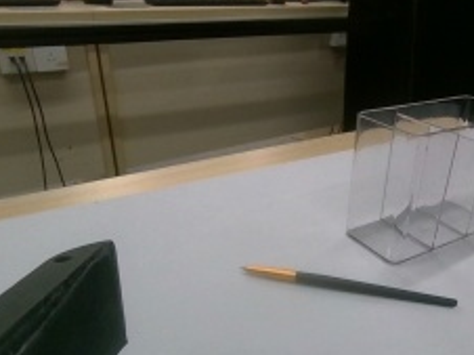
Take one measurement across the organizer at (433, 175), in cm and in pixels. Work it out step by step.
Actual size ≈ 12.9 cm
Edge pixels: (425, 252), (442, 100)
Size in pixels = sqrt((442 - 425)^2 + (252 - 100)^2) = 153 px
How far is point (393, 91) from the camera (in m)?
1.534
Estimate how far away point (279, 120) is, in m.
1.888
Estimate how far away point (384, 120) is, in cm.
34.6
